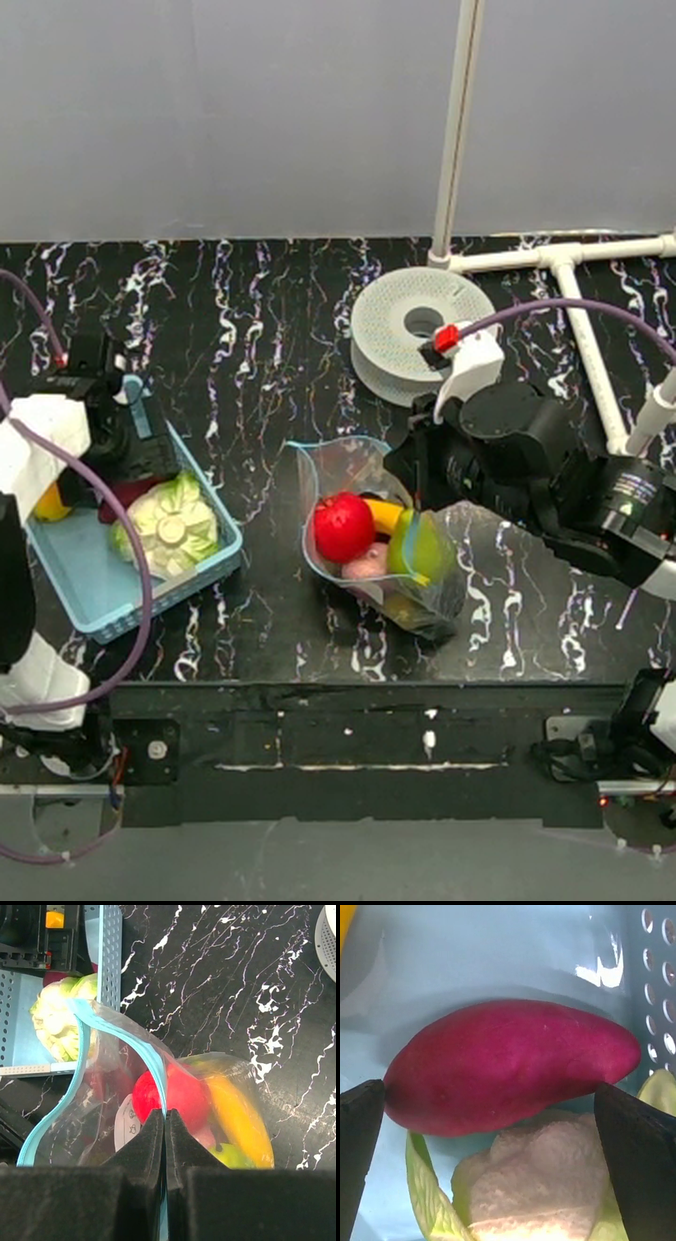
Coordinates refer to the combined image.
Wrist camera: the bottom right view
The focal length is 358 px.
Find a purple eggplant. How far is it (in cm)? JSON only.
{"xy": [513, 1064], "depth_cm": 13.7}
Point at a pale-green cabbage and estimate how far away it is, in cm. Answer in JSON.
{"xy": [538, 1183], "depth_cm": 13.8}
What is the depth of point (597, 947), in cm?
15.3
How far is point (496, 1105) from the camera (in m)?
0.140
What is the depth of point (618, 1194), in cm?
12.2
